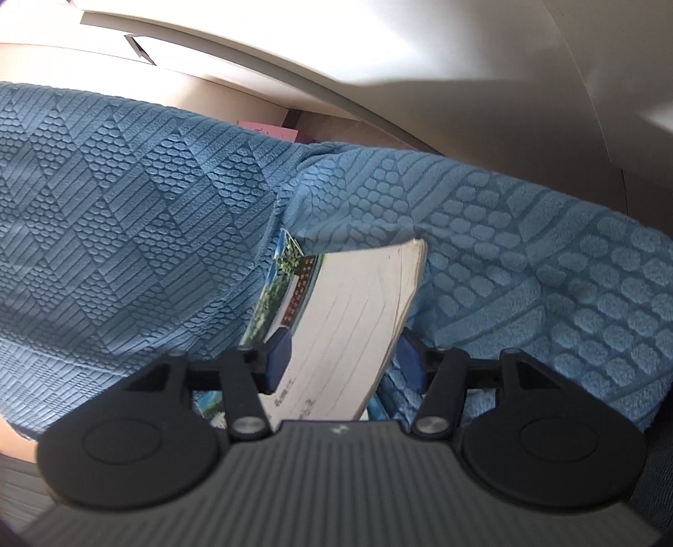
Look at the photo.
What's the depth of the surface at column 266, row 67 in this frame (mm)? 343 millimeters.
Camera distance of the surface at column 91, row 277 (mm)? 288 millimeters.
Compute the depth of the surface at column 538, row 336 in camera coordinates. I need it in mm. 105 millimeters.
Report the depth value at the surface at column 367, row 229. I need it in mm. 207 millimeters.
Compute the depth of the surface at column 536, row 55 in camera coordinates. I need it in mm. 118 millimeters.
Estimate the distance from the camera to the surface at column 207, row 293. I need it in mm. 346 millimeters.
